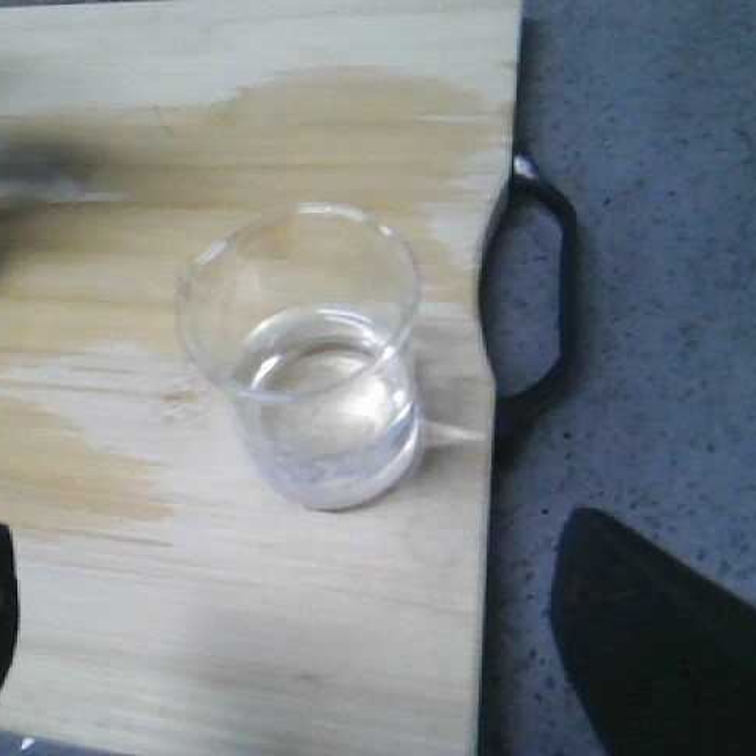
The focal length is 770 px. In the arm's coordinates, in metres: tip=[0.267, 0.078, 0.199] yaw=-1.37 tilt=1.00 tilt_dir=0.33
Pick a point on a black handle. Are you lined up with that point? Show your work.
Black handle: at (518, 408)
Spot straight below the gripper: (355, 676)
Offset right in the picture ≈ 0.047 m
Offset up in the picture ≈ 0.064 m
Picture right, in the arm's axes = (cos(yaw), sin(yaw)) = (cos(-1.37), sin(-1.37)) = (0.199, -0.980)
Picture up, in the arm's axes = (-sin(yaw), cos(yaw)) = (0.980, 0.199)
Move = offset right * picture right + offset up * picture up = 0.047 * (0.199, -0.980) + 0.064 * (0.980, 0.199) = (0.072, -0.033) m
Goal = tip + move = (0.267, 0.078) + (0.072, -0.033) = (0.339, 0.045) m
Length of the move = sqrt(0.072^2 + (-0.033)^2) = 0.079 m
Lined up (within 0.02 m)? 0.079 >= 0.02, so no
